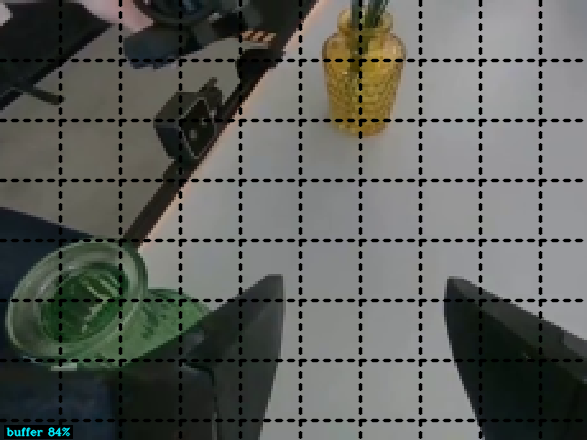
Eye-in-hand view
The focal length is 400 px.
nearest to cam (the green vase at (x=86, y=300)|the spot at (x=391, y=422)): The green vase at (x=86, y=300)
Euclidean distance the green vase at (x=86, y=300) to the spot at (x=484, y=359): 14.7 cm
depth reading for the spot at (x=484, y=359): 8.0 cm
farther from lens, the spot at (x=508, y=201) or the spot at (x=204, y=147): The spot at (x=204, y=147)
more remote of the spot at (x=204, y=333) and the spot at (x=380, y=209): The spot at (x=380, y=209)
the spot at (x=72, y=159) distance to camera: 169.0 cm
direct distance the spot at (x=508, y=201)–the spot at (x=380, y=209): 10.9 cm
